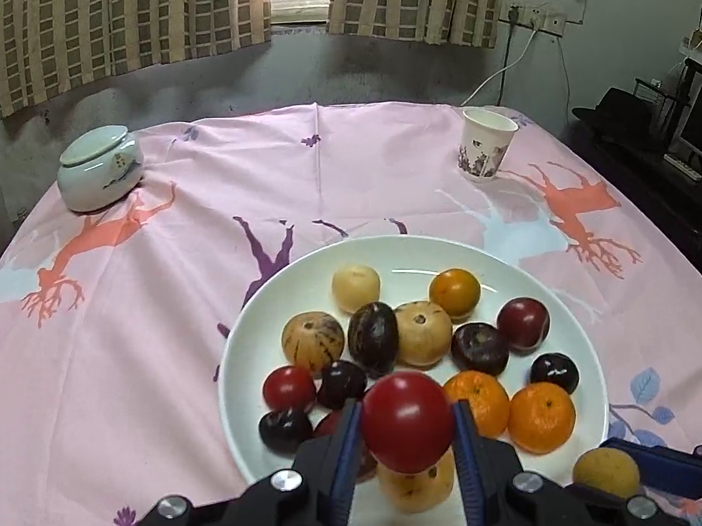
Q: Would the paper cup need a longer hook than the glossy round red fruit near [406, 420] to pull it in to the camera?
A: Yes.
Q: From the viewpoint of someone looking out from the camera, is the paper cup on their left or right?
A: Right.
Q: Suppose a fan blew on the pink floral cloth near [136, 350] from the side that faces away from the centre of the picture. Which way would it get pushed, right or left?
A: Right.
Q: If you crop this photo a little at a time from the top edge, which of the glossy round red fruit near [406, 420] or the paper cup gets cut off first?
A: The paper cup.
